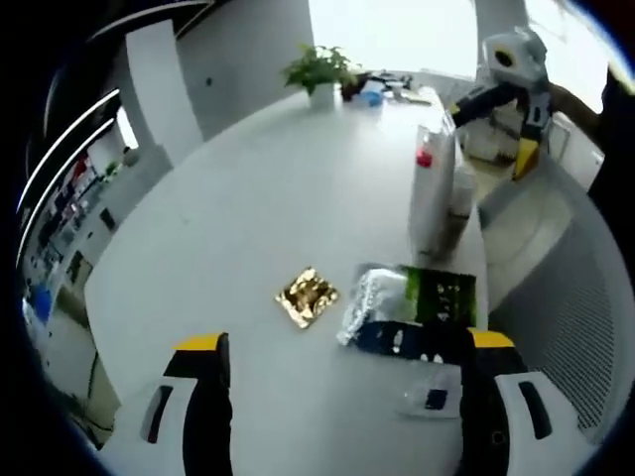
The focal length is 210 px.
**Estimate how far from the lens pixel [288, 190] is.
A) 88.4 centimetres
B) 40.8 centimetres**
B

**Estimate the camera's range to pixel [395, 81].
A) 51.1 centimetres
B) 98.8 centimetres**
B

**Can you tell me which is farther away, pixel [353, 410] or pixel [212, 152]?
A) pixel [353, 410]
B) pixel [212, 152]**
B

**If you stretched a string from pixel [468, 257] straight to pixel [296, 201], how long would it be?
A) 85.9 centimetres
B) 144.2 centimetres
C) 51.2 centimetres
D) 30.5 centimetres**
D

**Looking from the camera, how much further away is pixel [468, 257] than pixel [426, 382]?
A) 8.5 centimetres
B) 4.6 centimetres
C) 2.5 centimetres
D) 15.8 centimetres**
A

